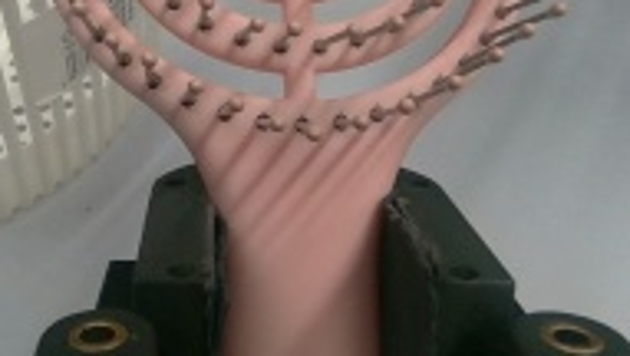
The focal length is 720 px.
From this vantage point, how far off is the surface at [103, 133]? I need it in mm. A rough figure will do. 227mm
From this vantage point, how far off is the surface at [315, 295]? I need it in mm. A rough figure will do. 77mm
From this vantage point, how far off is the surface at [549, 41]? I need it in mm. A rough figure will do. 313mm
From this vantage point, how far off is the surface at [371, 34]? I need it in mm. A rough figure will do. 77mm
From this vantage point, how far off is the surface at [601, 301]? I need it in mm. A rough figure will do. 232mm
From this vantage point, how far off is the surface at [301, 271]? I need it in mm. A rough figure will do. 77mm
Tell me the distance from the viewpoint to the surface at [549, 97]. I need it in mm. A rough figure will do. 290mm
